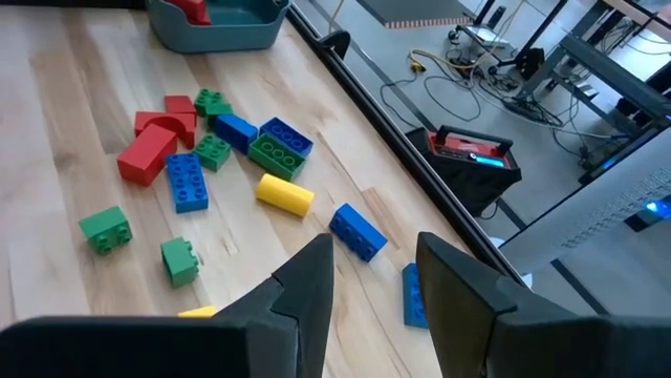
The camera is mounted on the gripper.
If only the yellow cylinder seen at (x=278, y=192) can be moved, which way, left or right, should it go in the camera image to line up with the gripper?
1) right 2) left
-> 1
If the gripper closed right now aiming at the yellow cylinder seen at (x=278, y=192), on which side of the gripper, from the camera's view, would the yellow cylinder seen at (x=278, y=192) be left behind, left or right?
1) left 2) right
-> 1
